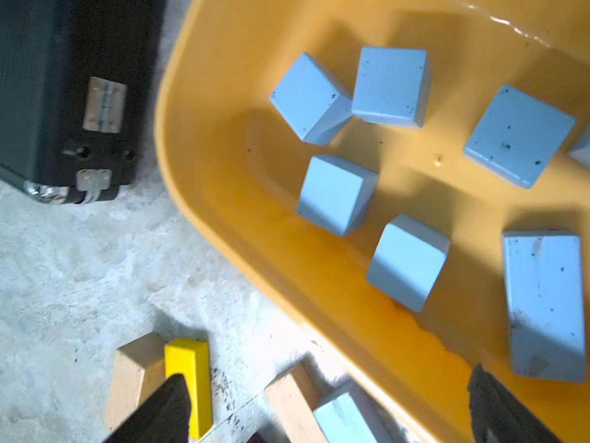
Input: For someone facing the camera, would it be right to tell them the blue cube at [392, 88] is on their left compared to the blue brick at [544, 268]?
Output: no
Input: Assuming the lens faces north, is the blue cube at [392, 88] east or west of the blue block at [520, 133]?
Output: west
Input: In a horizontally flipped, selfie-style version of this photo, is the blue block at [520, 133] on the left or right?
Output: left
